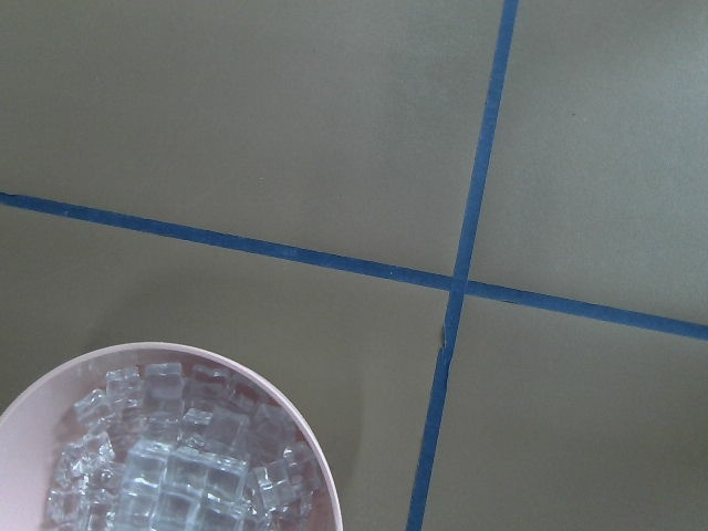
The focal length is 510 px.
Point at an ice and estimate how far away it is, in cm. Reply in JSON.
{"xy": [94, 412], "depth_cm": 30.8}
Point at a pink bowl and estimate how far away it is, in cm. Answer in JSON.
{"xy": [38, 423], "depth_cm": 29.2}
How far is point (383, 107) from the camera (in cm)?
37.1
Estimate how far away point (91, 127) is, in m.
0.38
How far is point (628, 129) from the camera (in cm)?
36.1
